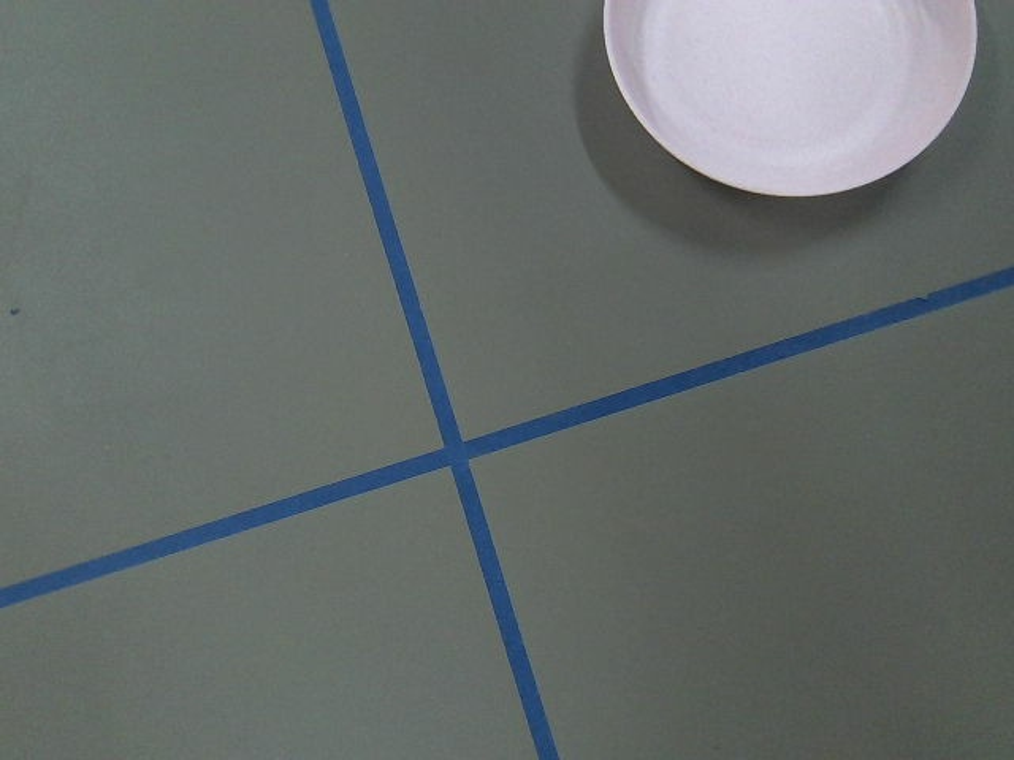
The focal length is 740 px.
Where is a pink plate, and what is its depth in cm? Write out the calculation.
Location: (777, 95)
Endpoints: (626, 98), (960, 98)
Apparent span = 960 - 626 = 334 px
Physical span ≈ 17.7 cm
Distance from the camera = focal length * physical span / apparent span = 740 * 17.7 / 334 = 39.2 cm
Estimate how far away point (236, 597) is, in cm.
40.0
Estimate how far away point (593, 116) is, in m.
0.423
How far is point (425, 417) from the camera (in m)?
0.407
